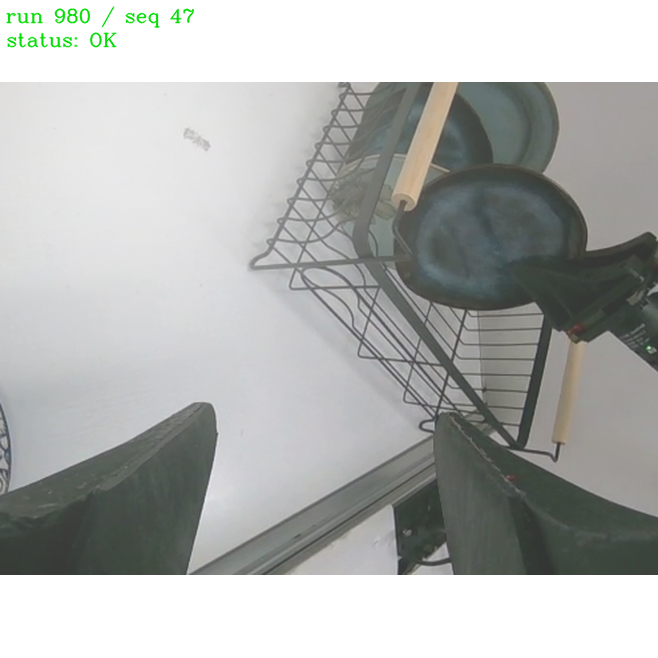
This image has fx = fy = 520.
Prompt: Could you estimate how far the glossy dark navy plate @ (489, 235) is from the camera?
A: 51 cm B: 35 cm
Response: A

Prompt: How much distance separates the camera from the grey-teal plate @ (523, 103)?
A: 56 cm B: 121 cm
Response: A

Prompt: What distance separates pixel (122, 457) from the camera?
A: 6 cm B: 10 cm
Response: B

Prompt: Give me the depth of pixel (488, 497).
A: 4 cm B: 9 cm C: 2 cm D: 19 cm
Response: B

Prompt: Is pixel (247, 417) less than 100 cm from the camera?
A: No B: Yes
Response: B

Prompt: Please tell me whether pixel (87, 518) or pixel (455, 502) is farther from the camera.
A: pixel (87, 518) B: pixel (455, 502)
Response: B

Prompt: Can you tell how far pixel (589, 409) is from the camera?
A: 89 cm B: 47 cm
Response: A

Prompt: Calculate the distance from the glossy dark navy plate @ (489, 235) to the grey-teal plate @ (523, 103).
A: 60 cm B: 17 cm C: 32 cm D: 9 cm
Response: B

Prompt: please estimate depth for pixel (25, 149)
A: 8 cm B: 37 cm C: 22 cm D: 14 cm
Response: B

